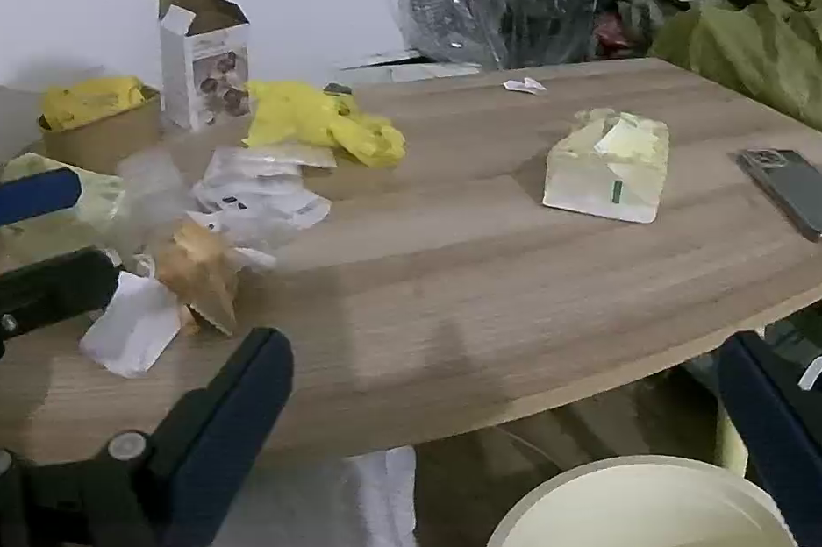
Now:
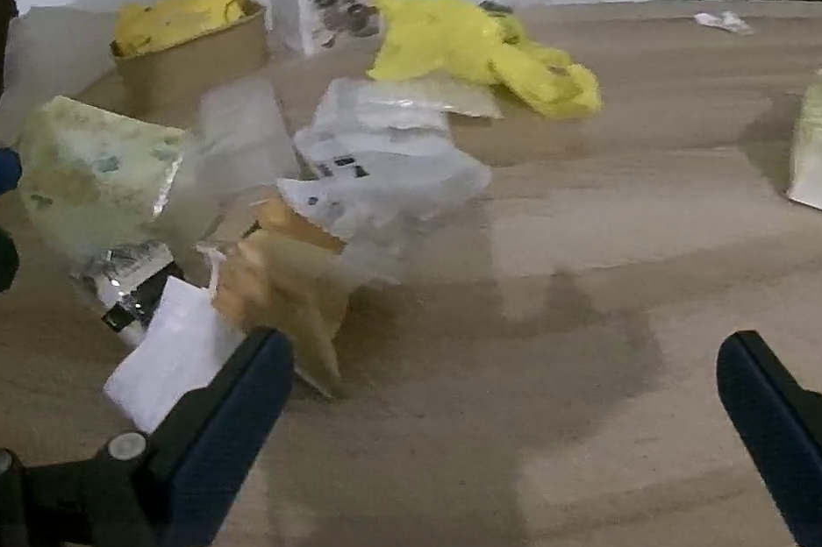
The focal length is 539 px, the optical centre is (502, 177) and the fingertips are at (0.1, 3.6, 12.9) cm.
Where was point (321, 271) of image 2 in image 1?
[221, 257]
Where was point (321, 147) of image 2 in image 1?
[212, 192]
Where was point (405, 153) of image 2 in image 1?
[271, 193]
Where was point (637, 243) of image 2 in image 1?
[427, 239]
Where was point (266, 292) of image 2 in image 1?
[190, 268]
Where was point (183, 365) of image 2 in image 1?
[137, 325]
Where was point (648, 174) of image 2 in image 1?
[441, 197]
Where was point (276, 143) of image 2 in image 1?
[179, 192]
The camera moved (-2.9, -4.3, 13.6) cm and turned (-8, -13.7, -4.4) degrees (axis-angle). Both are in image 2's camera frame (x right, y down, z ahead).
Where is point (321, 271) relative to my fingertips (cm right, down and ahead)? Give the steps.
Same point in image 1: (221, 257)
Lens distortion: noticeable, but triangulation still works here
Without the rotation = (221, 257) rotated by (8, 13.7, 4.4) degrees = (369, 162)
Disparity in y = 162 − 271 = -109 px
Pixels from centre = 162 − 177 = -15 px
Depth = (focal length × move down − pixels from centre × move ahead) ÷ disparity = (539 × (-4.3) − (-15) × 13.6) ÷ (-109) = (-2317.7 − (-204)) ÷ (-109) = -2113.7 ÷ (-109) = 19.4 cm
Right of the camera ≈ -6.9 cm
Down from the camera ≈ 3.6 cm
Offset = (right, down, depth) − fingertips = (-6.9, 3.6, 19.4) − (0.1, 3.6, 12.9) = (-7.0, 0.0, 6.5) cm
Between the fingers? no
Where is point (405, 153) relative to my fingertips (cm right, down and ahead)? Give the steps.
Same point in image 1: (271, 193)
Lens distortion: small
Without the rotation = (271, 193) rotated by (8, 13.7, 4.4) degrees = (413, 107)
Disparity in y = 107 − 153 = -46 px
Pixels from centre = 107 − 177 = -70 px
Depth = (focal length × move down − pixels from centre × move ahead) ÷ disparity = (539 × (-4.3) − (-70) × 13.6) ÷ (-46) = (-2317.7 − (-952)) ÷ (-46) = -1365.7 ÷ (-46) = 29.7 cm
Right of the camera = (x − centre x) × depth ÷ focal length = (405 − 502) × 29.7 ÷ 539 = -5.3 cm
Down from the camera = (y − centre y) × depth ÷ focal length = (153 − 177) × 29.7 ÷ 539 = -1.3 cm
Offset = (right, down, depth) − fingertips = (-5.3, -1.3, 29.7) − (0.1, 3.6, 12.9) = (-5.4, -4.9, 16.8) cm
Between the fingers? no
